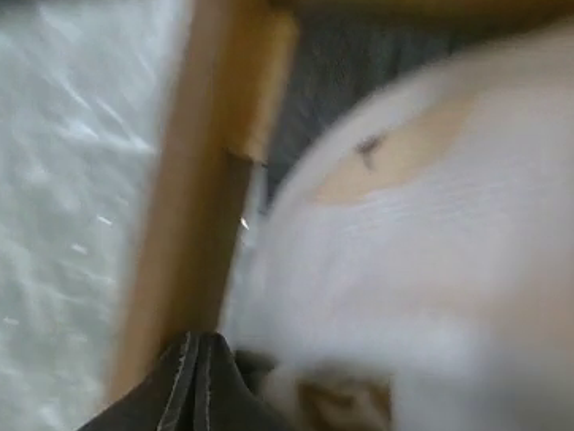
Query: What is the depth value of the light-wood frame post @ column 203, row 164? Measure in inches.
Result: ~5.0 in
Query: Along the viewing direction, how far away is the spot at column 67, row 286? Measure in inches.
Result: ~9.4 in
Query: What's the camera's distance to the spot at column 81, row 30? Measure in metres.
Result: ~0.242 m
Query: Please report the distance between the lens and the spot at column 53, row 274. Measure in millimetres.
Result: ~241 mm
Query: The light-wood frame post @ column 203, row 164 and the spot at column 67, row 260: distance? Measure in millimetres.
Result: ~135 mm
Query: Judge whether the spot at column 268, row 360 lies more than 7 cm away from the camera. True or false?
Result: True
